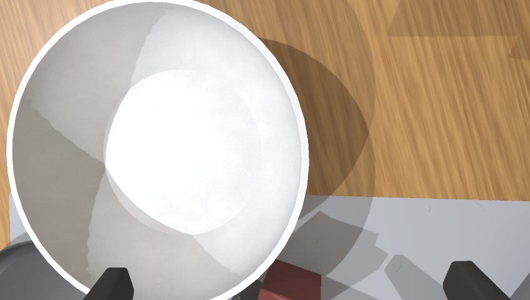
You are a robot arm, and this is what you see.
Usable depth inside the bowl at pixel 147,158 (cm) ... 5.1
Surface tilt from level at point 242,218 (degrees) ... 41
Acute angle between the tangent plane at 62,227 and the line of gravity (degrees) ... 24
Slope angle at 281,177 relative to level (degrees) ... 51
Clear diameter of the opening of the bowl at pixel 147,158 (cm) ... 18.7
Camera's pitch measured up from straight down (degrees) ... 9
